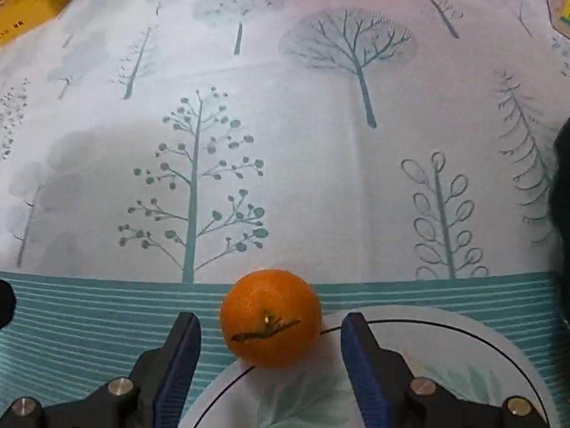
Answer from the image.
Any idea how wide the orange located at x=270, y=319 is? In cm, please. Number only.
3.8
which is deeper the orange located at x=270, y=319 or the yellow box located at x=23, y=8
yellow box
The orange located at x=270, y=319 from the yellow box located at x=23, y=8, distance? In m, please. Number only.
0.490
